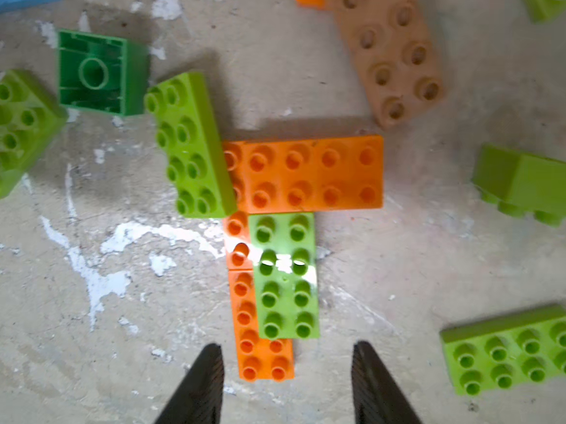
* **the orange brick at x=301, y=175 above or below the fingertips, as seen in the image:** above
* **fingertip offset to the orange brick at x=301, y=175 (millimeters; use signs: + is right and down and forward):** 7, -20, 73
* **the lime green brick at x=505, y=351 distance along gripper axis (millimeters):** 50
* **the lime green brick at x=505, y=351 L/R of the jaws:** right
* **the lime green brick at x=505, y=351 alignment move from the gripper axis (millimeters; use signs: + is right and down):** 111, 61
